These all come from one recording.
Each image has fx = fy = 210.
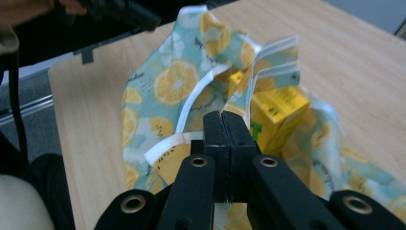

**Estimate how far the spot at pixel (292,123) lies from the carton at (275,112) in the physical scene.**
3.2cm

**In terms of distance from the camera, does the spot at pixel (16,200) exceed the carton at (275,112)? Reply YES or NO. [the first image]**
YES

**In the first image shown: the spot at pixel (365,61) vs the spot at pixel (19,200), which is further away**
the spot at pixel (365,61)

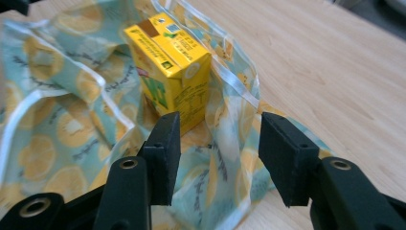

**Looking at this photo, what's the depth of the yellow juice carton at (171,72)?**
14.6cm

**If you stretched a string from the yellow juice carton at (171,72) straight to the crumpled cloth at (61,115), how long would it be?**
15.8cm

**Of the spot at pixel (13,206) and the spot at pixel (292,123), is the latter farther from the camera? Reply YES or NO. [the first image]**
NO

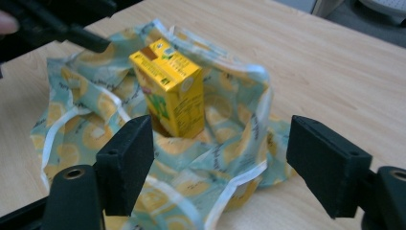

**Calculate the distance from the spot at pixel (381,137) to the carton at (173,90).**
26.6cm

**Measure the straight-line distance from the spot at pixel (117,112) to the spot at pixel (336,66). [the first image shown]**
36.6cm

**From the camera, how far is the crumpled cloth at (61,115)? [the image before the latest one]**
22.6cm

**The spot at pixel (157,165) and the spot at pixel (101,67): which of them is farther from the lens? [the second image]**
the spot at pixel (101,67)

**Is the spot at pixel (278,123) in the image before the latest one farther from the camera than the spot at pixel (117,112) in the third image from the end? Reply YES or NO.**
NO

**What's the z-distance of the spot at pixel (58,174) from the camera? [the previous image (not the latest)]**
20.3cm

